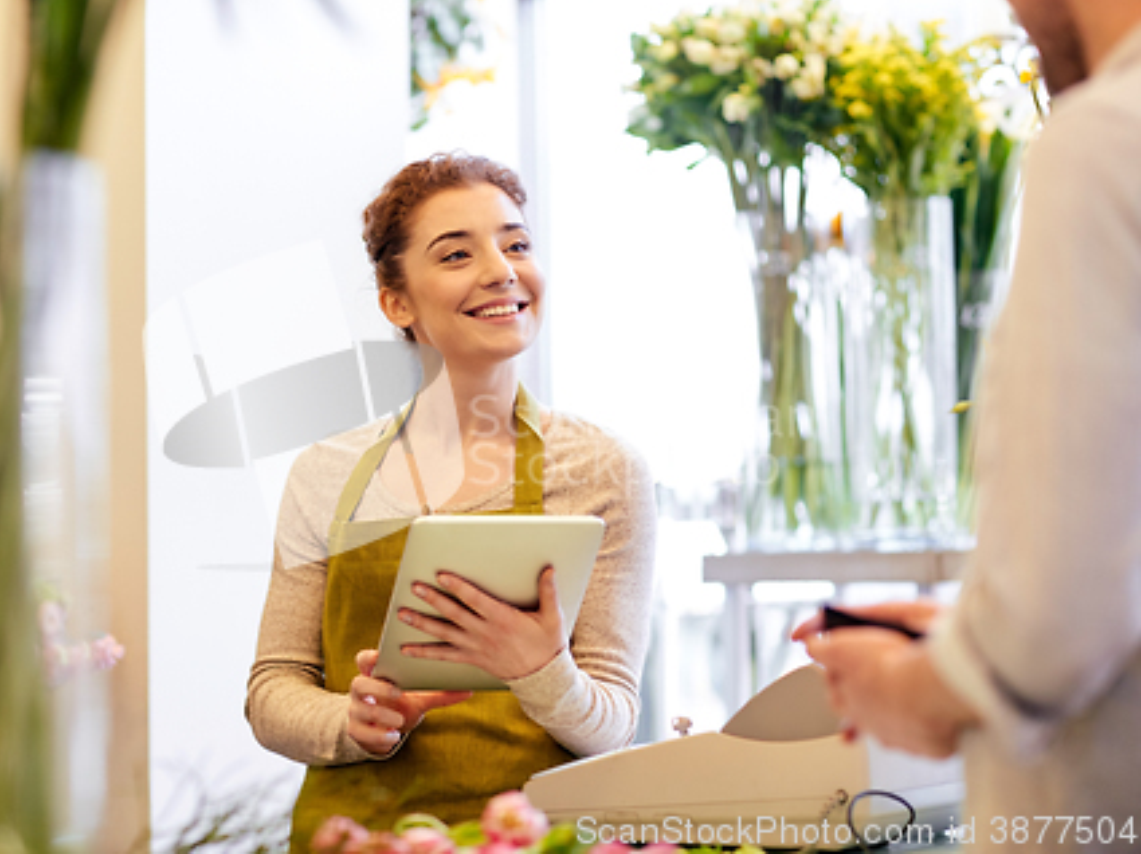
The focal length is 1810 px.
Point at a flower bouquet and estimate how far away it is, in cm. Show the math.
Location: (763, 157)
Edges: (731, 6), (806, 538)
Size in the image = √((806 - 731)² + (538 - 6)²) = 537 px
True size ≈ 77.6 cm
Distance from the camera = focal length · true size / size in the image = 1810 · 77.6 / 537 = 261.6 cm
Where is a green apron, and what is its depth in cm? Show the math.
Location: (444, 737)
Edges: (406, 414), (412, 812)
Size in the image = √((412 - 406)² + (812 - 414)²) = 398 px
True size ≈ 41.3 cm
Distance from the camera = focal length · true size / size in the image = 1810 · 41.3 / 398 = 187.8 cm
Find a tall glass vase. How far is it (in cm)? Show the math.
Location: (793, 371)
Edges: (779, 167), (804, 546)
Size in the image = √((804 - 779)² + (546 - 167)²) = 380 px
True size ≈ 54.7 cm
Distance from the camera = focal length · true size / size in the image = 1810 · 54.7 / 380 = 260.5 cm
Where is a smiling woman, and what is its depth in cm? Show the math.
Location: (452, 471)
Edges: (425, 809), (484, 159)
Size in the image = √((484 - 425)² + (809 - 159)²) = 653 px
True size ≈ 71.9 cm
Distance from the camera = focal length · true size / size in the image = 1810 · 71.9 / 653 = 199.3 cm
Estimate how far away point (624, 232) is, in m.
3.164
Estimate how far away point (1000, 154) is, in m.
2.670
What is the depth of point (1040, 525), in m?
1.143
